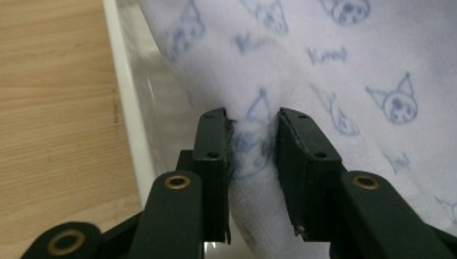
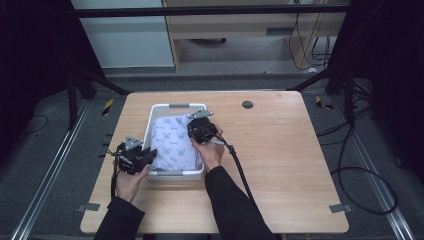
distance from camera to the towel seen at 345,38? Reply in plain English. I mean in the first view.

Somewhere near 165 millimeters.

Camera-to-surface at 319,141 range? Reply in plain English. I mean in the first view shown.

That's 85 millimeters.

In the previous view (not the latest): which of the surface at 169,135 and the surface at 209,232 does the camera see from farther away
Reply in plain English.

I think the surface at 169,135.

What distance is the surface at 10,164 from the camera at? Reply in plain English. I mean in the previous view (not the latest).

The surface at 10,164 sits about 183 millimeters away.

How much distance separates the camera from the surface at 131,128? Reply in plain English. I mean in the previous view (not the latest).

Around 107 millimeters.

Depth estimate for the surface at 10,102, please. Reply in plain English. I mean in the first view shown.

It's 206 millimeters away.

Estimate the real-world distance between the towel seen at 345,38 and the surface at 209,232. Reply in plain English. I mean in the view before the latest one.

They're about 133 millimeters apart.

